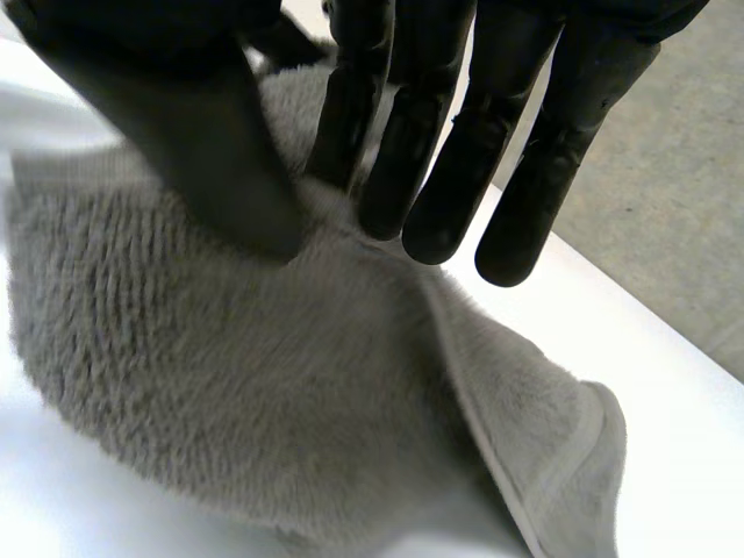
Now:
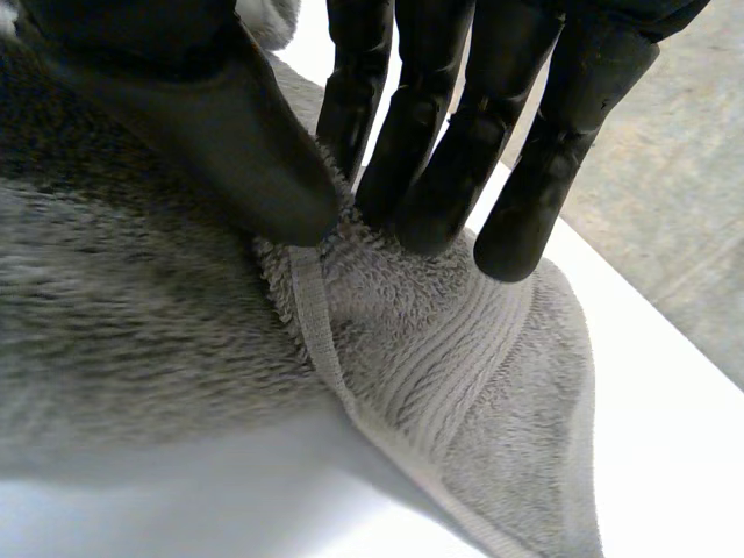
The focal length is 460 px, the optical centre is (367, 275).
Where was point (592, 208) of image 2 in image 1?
[638, 267]
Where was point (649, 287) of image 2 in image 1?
[700, 337]
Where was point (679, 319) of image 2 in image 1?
[734, 366]
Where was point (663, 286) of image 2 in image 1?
[714, 335]
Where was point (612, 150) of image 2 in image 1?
[648, 214]
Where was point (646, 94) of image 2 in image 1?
[674, 164]
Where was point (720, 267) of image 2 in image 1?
out of view
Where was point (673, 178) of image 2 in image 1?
[709, 238]
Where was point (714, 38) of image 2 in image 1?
[728, 114]
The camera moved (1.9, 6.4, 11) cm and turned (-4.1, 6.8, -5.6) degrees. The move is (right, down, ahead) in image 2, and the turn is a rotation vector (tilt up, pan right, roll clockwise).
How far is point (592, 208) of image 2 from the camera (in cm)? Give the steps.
Same point in image 1: (638, 267)
Lens distortion: small
Corrected for the turn = (638, 267) rotated by (4.1, -6.8, 5.6) degrees = (570, 258)
Disparity in y = 258 - 208 = 50 px
Pixels from centre = 258 - 275 = -17 px
Depth = (focal length · move down - pixels from centre · move ahead) / disparity = (460 · 6.4 - (-17) · 11) / 50 = (2944 - (-187)) / 50 = 3131 / 50 = 62.6 cm
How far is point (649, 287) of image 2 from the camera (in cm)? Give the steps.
Same point in image 1: (700, 337)
Lens distortion: small
Corrected for the turn = (700, 337) rotated by (4.1, -6.8, 5.6) degrees = (615, 328)
Disparity in y = 328 - 287 = 41 px
Pixels from centre = 328 - 275 = 53 px
Depth = (focal length · move down - pixels from centre · move ahead) / disparity = (460 · 6.4 - 53 · 11) / 41 = (2944 - 583) / 41 = 2361 / 41 = 57.6 cm
